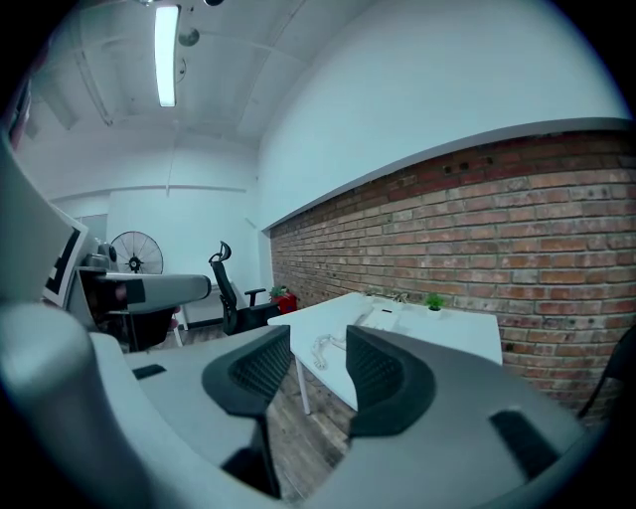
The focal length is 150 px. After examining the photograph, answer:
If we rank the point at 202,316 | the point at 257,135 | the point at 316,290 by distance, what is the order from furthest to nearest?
1. the point at 257,135
2. the point at 202,316
3. the point at 316,290

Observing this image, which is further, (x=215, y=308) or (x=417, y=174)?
(x=215, y=308)

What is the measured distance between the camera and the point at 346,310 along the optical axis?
687 millimetres

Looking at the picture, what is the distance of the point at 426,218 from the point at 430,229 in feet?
0.179

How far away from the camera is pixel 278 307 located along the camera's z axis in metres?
1.569

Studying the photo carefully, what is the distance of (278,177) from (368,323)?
165.9 cm

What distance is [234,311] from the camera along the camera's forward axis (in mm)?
1069

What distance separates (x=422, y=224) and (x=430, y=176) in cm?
22.8

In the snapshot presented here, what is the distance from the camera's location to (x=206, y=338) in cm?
148.7

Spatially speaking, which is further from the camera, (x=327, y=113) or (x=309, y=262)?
(x=309, y=262)

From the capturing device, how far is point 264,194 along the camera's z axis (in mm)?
1966

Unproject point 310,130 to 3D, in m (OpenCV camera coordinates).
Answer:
(-0.056, -0.983, 1.034)

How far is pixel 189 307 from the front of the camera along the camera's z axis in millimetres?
1687

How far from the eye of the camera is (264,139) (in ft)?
6.683

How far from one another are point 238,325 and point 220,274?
439 mm

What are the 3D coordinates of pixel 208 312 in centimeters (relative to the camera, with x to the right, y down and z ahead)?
(-160.7, 90.8, 183.5)

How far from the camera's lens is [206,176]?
1.830 m

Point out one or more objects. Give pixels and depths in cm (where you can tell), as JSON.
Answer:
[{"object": "phone", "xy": [386, 310]}, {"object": "table", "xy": [446, 338], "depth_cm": 34.1}, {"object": "cord", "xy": [319, 362]}]
